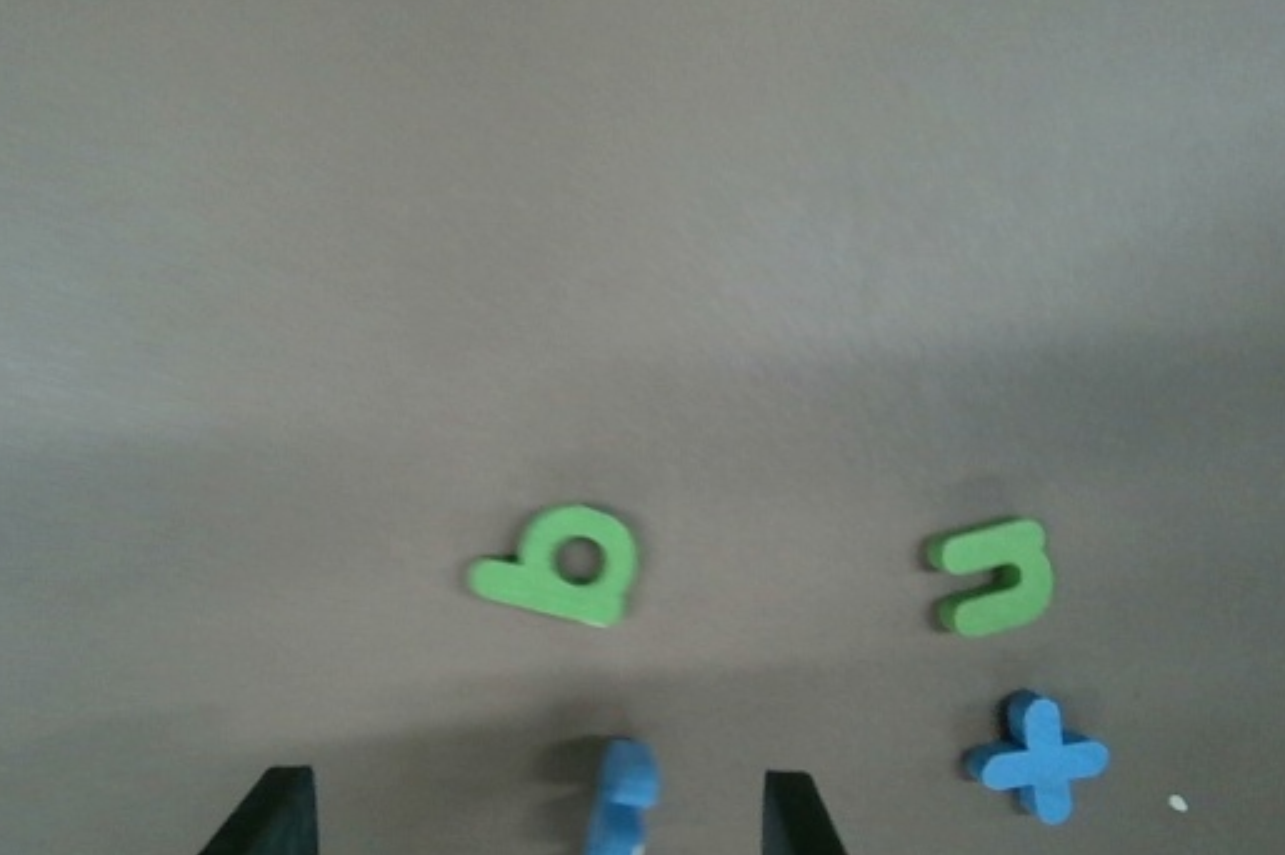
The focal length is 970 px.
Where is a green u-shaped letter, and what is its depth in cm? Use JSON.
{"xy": [1033, 576], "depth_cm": 21.1}
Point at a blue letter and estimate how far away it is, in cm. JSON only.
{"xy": [616, 836], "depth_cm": 19.4}
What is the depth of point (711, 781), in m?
0.216
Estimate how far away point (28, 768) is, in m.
0.200
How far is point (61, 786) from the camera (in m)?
0.201
